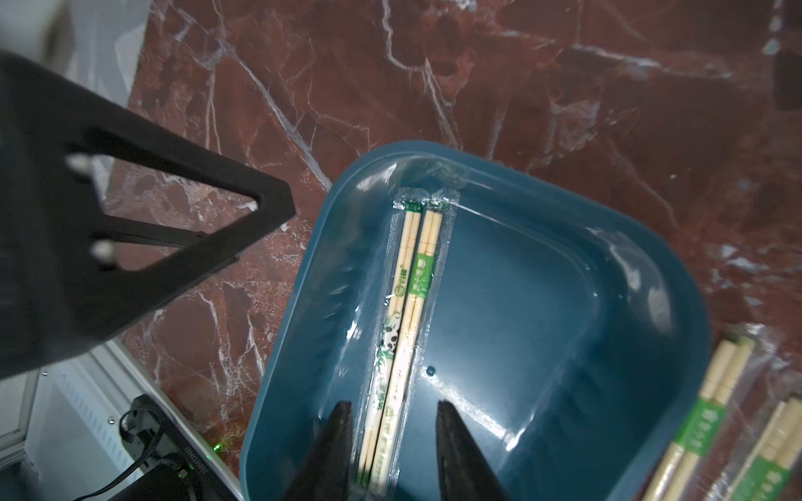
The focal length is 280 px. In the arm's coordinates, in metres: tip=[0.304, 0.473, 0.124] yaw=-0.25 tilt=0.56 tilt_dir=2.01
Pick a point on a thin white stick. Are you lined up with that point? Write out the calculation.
Thin white stick: at (399, 376)
Spot straight below the gripper: (450, 327)
Error right in the picture ≈ -0.035 m
Error up in the picture ≈ -0.037 m
Picture right, in the arm's axes = (cos(yaw), sin(yaw)) = (cos(-0.25), sin(-0.25)) = (0.969, -0.247)
Picture up, in the arm's axes = (-sin(yaw), cos(yaw)) = (0.247, 0.969)
Move = error right × picture right + error up × picture up = -0.035 × (0.969, -0.247) + (-0.037) × (0.247, 0.969) = (-0.043, -0.027) m
New position = tip + move = (0.304, 0.473) + (-0.043, -0.027) = (0.261, 0.446) m
Length of the move = √((-0.043)² + (-0.027)²) = 0.051 m
Lined up (within 0.02 m)? 0.051 ≥ 0.02, so no
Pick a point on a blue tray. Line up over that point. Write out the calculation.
Blue tray: at (569, 348)
Spot straight below the gripper: (450, 327)
Error right in the picture ≈ 0.068 m
Error up in the picture ≈ -0.004 m
Picture right, in the arm's axes = (cos(yaw), sin(yaw)) = (cos(-0.25), sin(-0.25)) = (0.969, -0.247)
Picture up, in the arm's axes = (-sin(yaw), cos(yaw)) = (0.247, 0.969)
Move = error right × picture right + error up × picture up = 0.068 × (0.969, -0.247) + (-0.004) × (0.247, 0.969) = (0.065, -0.021) m
New position = tip + move = (0.304, 0.473) + (0.065, -0.021) = (0.369, 0.452) m
Length of the move = √(0.065² + (-0.021)²) = 0.068 m
Already lined up (within 0.02 m)? 0.068 ≥ 0.02, so no
